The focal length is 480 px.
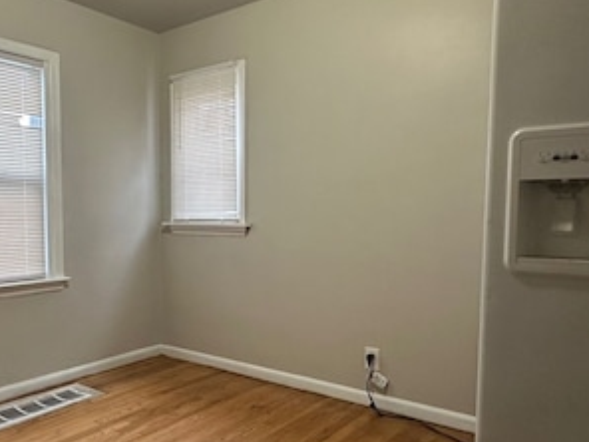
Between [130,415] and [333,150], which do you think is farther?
[333,150]

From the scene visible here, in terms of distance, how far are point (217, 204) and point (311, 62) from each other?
114 cm

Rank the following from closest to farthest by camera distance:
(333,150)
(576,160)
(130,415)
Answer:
(576,160) < (130,415) < (333,150)

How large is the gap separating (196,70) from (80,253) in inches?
62.2

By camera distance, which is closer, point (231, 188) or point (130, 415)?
point (130, 415)

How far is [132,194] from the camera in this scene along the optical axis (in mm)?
3458

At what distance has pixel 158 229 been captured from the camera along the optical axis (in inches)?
146

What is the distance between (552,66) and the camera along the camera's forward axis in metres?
1.63

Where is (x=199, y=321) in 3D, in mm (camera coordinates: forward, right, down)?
(3565, -767, 782)

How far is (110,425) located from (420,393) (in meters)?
1.70

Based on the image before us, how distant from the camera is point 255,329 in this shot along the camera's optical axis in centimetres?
331

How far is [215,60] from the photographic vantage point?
343 centimetres

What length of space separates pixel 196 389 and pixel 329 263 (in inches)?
47.0

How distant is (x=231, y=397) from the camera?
9.64 feet

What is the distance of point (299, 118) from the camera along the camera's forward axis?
3.10 m

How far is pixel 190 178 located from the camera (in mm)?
3572

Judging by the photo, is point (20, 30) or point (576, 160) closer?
point (576, 160)

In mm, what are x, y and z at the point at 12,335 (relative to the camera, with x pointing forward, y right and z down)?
(2649, -1764, 714)

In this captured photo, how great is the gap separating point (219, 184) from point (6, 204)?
1435 millimetres

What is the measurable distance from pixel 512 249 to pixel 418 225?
43.2 inches

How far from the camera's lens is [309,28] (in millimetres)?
3062

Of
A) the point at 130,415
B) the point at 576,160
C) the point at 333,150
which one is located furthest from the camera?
the point at 333,150

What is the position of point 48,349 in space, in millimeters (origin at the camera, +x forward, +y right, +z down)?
(2859, -1642, 852)
